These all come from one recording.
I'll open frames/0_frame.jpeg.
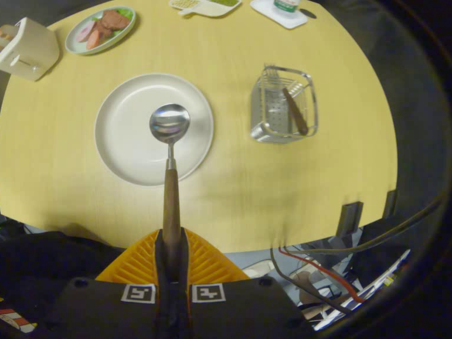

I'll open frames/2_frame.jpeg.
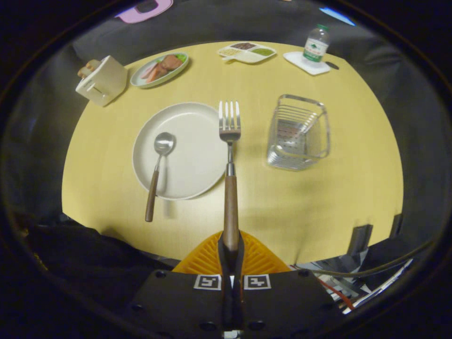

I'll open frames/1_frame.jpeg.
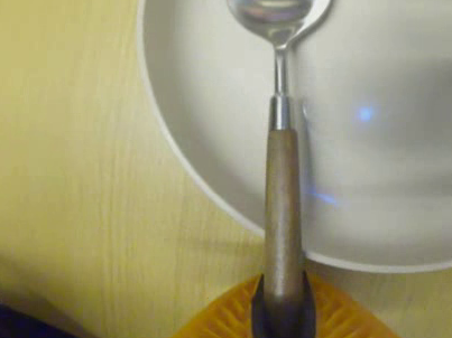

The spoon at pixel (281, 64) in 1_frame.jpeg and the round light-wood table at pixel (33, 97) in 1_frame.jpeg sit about 0.15 metres from each other.
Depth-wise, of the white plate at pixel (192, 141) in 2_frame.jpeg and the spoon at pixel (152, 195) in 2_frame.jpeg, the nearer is the spoon.
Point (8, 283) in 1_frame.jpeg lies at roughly 0.23 metres from the camera.
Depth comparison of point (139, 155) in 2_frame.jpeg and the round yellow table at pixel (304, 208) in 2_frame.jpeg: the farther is point (139, 155) in 2_frame.jpeg.
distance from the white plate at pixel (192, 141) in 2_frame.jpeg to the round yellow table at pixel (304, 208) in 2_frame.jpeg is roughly 0.27 metres
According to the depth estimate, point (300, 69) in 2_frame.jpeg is 0.33 metres from the camera.
